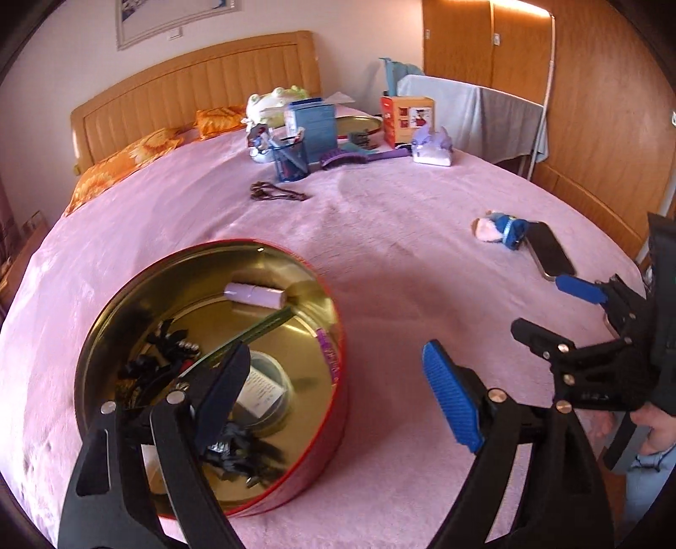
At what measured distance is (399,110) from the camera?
61.6 centimetres

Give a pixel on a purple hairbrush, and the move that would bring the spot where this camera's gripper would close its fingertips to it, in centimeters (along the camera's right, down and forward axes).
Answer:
(359, 159), offset (6.4, -34.6, 50.6)

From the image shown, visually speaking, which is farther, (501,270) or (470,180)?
(470,180)

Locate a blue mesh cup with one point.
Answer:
(292, 163)

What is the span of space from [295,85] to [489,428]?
1.90 metres

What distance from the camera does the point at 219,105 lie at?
1.26 metres

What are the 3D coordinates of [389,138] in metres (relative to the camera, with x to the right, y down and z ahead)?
(0.172, -0.440, 0.728)

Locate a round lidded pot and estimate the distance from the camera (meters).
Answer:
(264, 391), 0.198 meters

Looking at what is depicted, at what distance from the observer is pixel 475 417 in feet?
0.22

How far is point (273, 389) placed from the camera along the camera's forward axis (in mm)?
201

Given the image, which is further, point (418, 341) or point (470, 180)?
point (470, 180)

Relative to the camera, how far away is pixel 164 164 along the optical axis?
0.83 m

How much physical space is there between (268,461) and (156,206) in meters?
0.64

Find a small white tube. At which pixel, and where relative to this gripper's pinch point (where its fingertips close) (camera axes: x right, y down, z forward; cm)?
(254, 294), offset (-9.3, -1.4, 15.6)

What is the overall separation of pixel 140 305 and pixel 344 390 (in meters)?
0.25

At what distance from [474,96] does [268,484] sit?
1304mm

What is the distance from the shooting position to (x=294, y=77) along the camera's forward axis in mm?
1345

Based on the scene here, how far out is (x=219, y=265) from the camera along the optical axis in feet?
0.92

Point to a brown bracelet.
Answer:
(277, 192)

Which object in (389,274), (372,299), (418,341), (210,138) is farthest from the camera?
(210,138)

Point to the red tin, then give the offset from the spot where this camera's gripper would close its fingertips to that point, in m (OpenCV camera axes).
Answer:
(338, 406), offset (0.002, 0.046, 0.018)

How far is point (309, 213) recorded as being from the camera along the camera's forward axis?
1.481ft

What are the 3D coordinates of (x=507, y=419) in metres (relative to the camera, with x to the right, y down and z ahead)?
(0.055, 0.045, 0.060)
